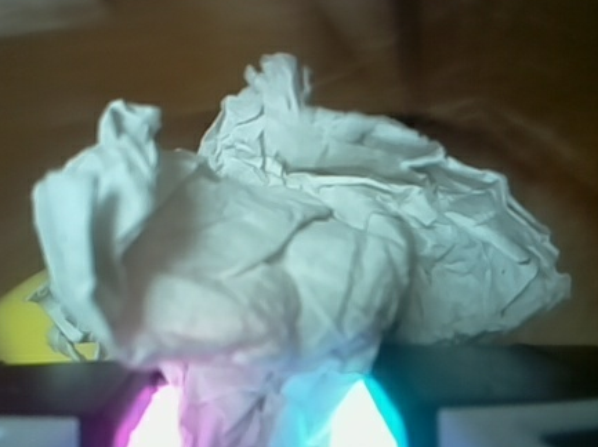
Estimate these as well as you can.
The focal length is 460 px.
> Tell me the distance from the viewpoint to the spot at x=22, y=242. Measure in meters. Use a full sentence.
Seen from the camera, the spot at x=22, y=242 lies at a depth of 0.128 metres.
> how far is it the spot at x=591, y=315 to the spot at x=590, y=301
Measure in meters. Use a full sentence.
A string stretched from the spot at x=591, y=315 to the spot at x=590, y=301 would measure 0.004 metres.
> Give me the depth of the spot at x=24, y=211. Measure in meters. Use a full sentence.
The spot at x=24, y=211 has a depth from the camera of 0.125 metres.
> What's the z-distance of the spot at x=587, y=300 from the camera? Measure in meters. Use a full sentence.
Along the camera's viewing axis, the spot at x=587, y=300 is 0.123 metres out.
